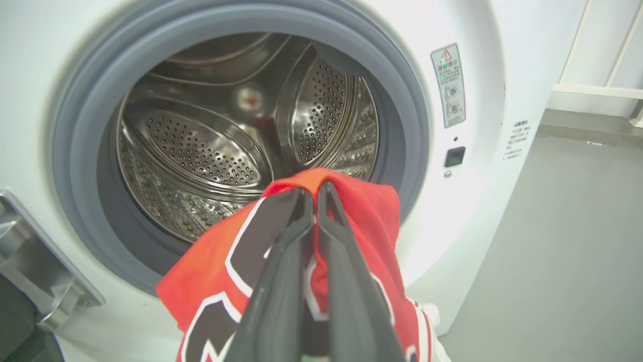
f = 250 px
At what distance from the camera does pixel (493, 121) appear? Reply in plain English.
The camera is 25.6 cm from pixel (493, 121).
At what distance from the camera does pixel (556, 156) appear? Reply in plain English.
The camera is 108.6 cm from pixel (556, 156).
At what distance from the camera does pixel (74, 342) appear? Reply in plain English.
The camera is 24.5 cm from pixel (74, 342).
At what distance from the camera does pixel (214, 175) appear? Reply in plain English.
The camera is 63.4 cm from pixel (214, 175).
